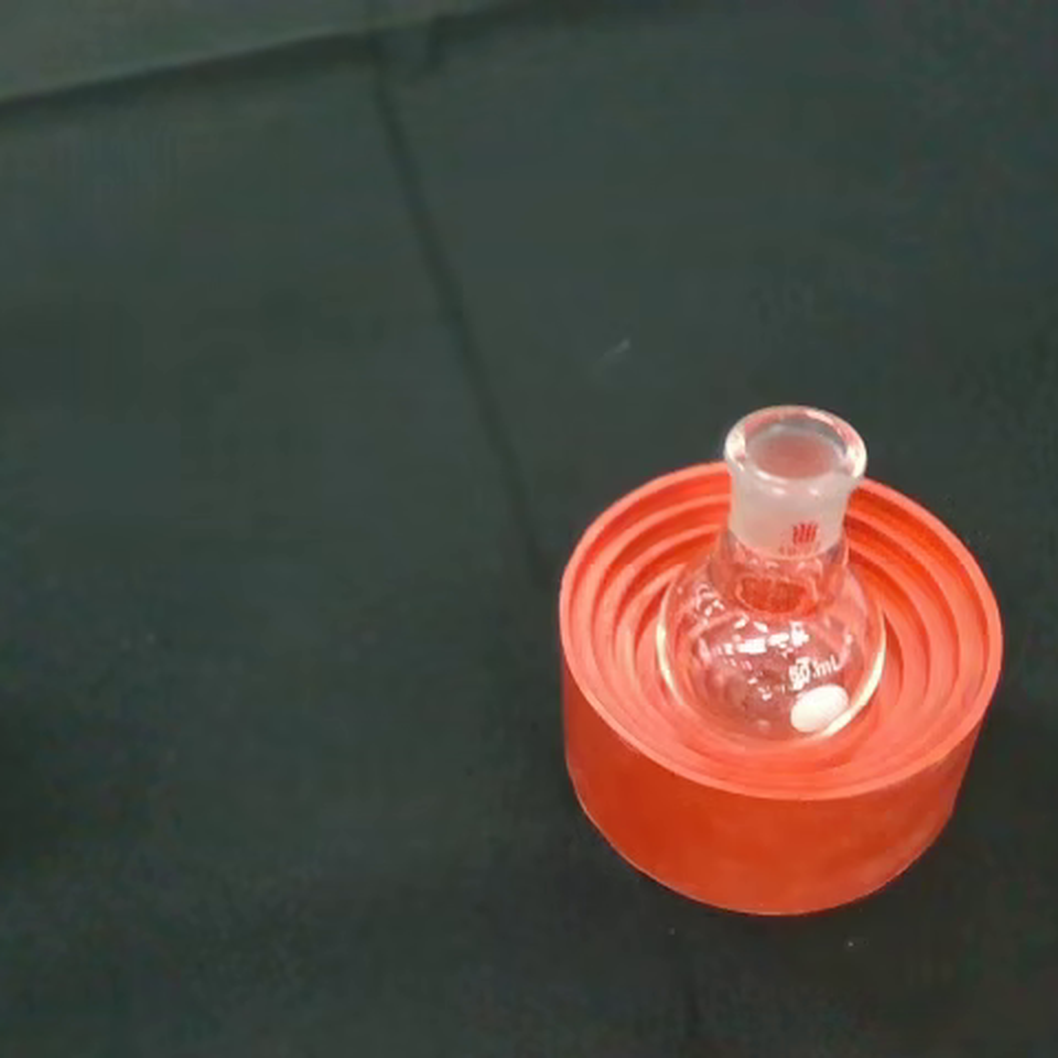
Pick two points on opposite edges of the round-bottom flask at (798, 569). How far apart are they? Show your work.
Actual size ≈ 6.9 cm
Edge pixels: (736, 732), (852, 430)
Size in pixels = √((852 - 736)² + (732 - 430)²) = 324 px
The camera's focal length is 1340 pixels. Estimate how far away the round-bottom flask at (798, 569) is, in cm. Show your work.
Distance from the camera = focal length × actual size / size in pixels = 1340 × 6.9 / 324 = 28.5 cm
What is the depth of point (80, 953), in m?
0.31
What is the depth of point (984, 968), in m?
0.29
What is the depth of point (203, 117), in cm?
52.0
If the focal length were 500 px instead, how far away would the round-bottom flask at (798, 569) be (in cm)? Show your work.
Distance from the camera = focal length × actual size / size in pixels = 500 × 6.9 / 324 = 10.6 cm
